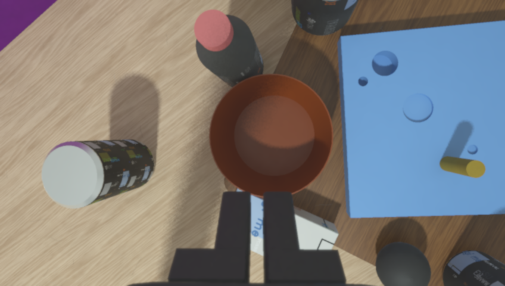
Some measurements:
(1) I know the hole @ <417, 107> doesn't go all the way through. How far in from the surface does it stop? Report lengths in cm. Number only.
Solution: 0.4
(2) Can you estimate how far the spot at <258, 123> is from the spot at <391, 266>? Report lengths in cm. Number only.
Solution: 21.9
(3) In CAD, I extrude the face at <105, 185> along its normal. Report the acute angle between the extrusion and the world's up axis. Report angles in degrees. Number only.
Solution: 90
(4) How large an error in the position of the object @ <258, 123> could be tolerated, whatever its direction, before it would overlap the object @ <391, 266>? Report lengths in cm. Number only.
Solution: 11.9
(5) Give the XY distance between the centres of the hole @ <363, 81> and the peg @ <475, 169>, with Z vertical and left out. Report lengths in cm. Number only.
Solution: 13.0
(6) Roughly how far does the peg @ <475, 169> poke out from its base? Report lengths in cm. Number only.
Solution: 5.5
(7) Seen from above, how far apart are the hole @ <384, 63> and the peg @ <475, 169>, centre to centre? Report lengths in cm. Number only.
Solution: 13.1
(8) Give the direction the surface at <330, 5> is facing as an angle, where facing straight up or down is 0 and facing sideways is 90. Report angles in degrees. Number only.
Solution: 90
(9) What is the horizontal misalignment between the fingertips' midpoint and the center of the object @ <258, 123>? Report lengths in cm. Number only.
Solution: 3.1
